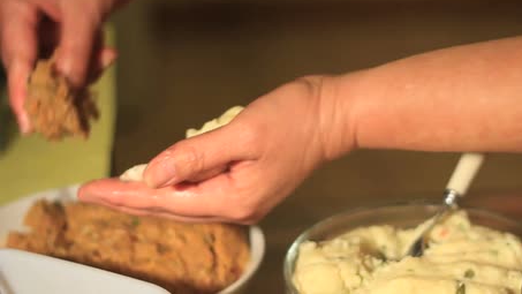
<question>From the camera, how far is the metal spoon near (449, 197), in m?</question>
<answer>around 0.909 metres</answer>
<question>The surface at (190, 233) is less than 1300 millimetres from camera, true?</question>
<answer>yes</answer>
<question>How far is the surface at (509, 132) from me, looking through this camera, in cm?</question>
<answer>around 84.3 centimetres</answer>
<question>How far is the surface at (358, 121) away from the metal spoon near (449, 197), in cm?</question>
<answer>around 9.4 centimetres</answer>
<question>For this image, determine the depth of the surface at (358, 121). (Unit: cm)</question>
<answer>around 86.8 centimetres</answer>
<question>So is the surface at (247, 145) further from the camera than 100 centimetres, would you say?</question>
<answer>no</answer>
